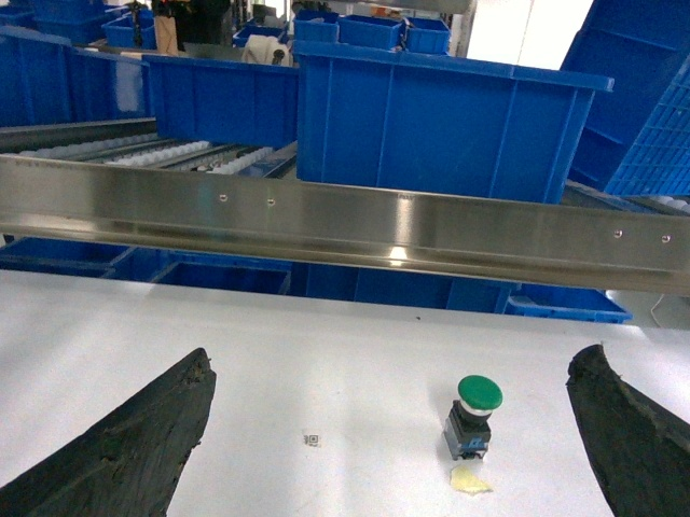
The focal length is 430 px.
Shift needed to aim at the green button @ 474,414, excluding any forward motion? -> right: 9.3 cm, down: 22.5 cm
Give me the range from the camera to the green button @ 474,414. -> about 37.0 cm
